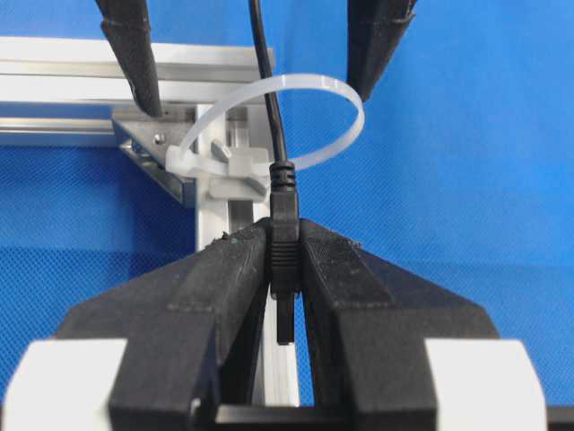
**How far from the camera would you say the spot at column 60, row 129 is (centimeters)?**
21.4

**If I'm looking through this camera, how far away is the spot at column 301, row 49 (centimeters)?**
26.6

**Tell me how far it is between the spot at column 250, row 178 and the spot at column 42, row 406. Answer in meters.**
0.131

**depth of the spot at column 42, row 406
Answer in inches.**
2.5

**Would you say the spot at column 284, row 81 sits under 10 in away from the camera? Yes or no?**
Yes.

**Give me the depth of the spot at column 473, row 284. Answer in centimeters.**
22.0

